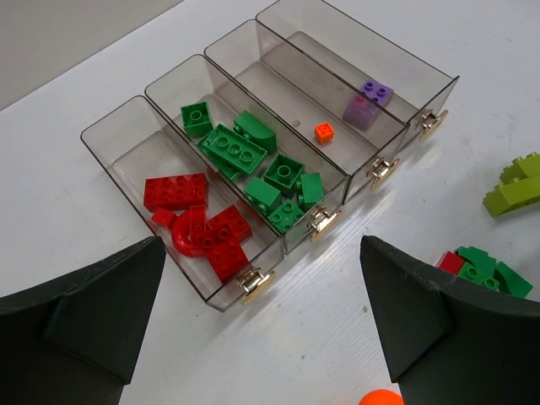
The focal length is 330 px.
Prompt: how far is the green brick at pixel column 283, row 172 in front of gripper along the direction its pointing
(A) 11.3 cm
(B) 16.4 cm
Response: B

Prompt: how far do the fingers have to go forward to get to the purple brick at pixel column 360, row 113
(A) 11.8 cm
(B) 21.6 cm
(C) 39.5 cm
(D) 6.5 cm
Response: B

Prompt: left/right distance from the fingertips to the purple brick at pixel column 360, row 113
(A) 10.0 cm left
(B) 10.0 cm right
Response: B

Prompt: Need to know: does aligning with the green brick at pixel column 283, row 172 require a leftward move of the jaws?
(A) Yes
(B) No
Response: B

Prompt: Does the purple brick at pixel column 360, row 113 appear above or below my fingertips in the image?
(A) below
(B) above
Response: B

